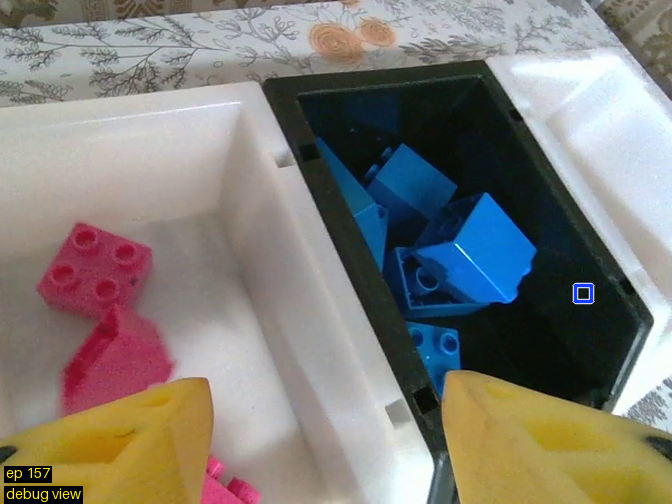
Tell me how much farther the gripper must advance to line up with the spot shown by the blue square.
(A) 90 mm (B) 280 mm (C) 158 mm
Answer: A
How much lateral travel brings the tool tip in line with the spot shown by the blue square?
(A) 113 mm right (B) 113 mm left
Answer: A
